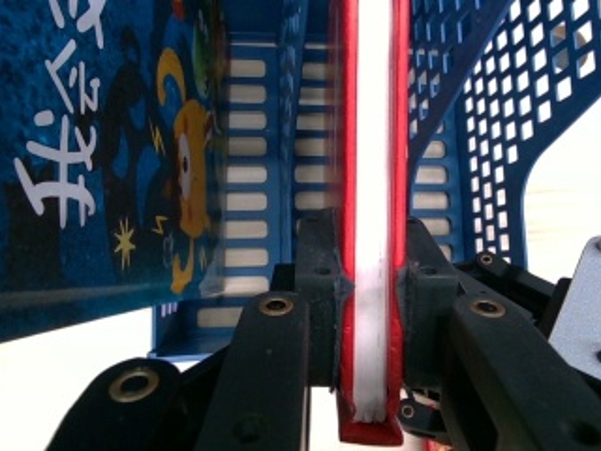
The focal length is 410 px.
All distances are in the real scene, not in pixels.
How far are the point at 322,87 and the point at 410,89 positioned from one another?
11.5 centimetres

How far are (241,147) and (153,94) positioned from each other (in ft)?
0.589

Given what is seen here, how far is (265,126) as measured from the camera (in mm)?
356

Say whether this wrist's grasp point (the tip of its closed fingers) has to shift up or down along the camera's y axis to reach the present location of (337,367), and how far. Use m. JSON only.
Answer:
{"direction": "down", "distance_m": 0.023}

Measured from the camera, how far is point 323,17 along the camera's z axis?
0.341 metres

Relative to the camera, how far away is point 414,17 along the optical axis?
0.259 metres

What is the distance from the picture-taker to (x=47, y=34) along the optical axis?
10.4 cm

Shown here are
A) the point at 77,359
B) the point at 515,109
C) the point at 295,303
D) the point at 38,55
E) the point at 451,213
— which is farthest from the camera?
the point at 451,213

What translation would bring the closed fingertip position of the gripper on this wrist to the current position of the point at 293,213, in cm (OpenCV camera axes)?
(-2.2, -1.7, 23.9)

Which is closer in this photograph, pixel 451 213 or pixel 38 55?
pixel 38 55

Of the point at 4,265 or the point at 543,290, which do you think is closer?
the point at 4,265

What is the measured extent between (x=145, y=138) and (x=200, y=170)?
86 mm

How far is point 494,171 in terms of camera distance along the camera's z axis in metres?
0.310

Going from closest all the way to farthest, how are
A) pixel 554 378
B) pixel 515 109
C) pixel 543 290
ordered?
pixel 554 378, pixel 543 290, pixel 515 109

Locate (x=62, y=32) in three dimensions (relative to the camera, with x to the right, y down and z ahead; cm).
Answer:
(-6.3, -5.1, 11.0)

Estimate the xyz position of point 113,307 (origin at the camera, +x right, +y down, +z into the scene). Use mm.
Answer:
(-63, 28, 142)

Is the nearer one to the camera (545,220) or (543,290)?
(543,290)

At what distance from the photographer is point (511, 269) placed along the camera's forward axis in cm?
18.0

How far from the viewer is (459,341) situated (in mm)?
69

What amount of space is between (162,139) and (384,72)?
0.414 ft

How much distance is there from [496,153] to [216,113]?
227mm

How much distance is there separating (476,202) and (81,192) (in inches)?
12.23

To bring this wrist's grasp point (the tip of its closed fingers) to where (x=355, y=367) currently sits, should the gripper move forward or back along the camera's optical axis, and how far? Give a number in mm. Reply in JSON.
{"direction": "back", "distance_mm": 28}

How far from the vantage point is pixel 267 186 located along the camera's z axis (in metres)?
0.351

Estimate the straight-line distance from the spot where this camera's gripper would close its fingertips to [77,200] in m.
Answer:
0.081

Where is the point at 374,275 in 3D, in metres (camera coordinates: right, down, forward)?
(0.016, 0.011, 0.086)

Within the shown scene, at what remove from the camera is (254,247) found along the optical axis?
0.344 m
